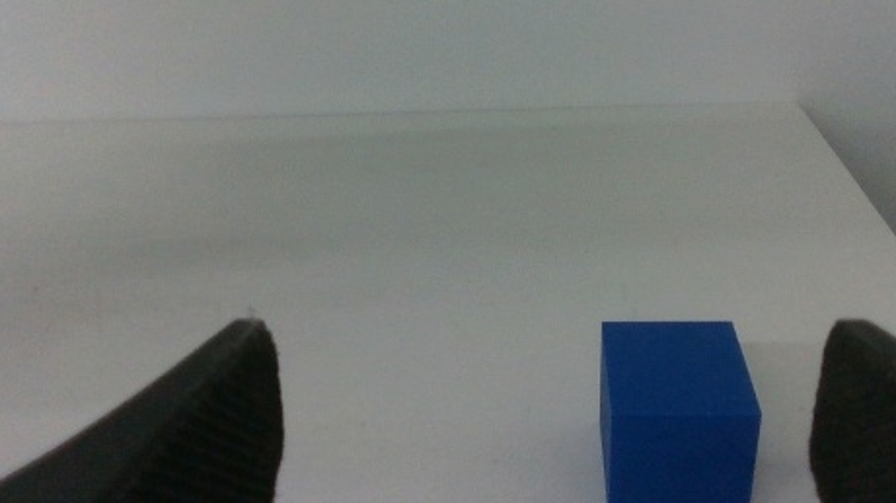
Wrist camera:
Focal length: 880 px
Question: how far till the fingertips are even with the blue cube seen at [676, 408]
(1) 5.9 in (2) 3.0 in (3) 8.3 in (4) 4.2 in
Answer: 1

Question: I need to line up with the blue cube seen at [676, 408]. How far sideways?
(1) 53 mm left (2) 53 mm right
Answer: 2

